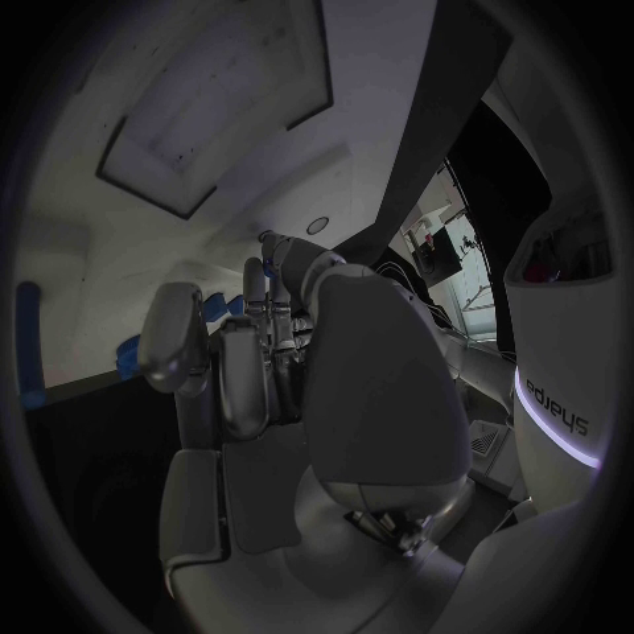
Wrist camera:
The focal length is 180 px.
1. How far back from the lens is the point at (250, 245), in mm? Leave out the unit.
126
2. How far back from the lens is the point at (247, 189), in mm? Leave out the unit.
81
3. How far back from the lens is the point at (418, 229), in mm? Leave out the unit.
1323
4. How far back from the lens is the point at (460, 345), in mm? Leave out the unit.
408
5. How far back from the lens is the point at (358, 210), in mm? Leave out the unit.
172
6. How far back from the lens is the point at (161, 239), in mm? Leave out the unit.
75
